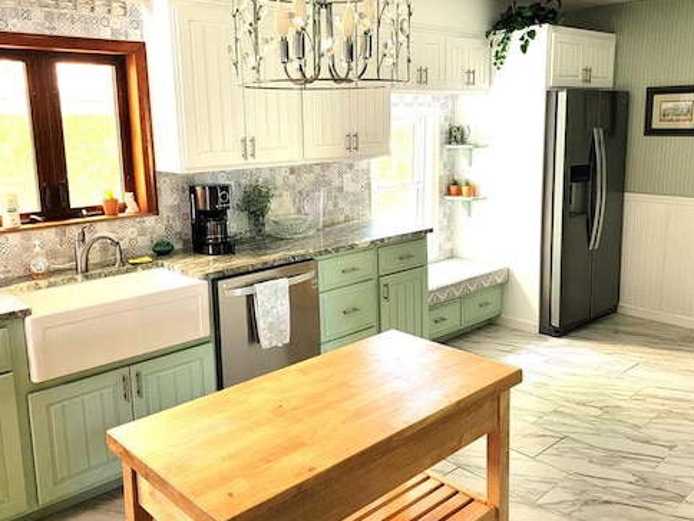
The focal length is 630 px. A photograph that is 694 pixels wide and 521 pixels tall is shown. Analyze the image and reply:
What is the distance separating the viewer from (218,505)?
1.42 m

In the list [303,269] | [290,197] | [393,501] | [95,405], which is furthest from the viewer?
[290,197]

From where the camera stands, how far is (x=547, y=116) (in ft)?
14.7

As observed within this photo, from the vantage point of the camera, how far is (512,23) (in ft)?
14.9

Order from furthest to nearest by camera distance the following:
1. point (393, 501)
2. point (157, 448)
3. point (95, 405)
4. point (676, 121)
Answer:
point (676, 121), point (95, 405), point (393, 501), point (157, 448)

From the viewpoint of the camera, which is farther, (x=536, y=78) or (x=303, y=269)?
(x=536, y=78)

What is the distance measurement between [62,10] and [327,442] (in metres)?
2.44

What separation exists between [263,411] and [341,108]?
93.9 inches

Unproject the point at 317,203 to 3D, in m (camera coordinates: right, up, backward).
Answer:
(-0.20, 0.38, -4.16)

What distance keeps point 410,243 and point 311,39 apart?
2.47m

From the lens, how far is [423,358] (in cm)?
226

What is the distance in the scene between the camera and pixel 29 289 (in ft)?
9.18

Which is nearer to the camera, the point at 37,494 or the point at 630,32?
the point at 37,494

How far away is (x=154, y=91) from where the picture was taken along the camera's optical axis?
3.24m

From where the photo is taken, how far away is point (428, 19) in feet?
13.8

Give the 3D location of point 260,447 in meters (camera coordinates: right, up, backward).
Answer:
(-0.23, -0.49, -1.67)

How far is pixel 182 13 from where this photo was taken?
3.04m

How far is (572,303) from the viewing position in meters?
4.78

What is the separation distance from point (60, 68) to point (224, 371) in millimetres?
1714

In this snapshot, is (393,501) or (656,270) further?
(656,270)

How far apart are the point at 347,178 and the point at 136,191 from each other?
4.92 ft

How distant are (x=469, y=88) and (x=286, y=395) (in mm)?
3324

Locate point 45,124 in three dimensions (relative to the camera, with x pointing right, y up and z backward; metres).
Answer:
(-1.49, 0.67, -3.04)
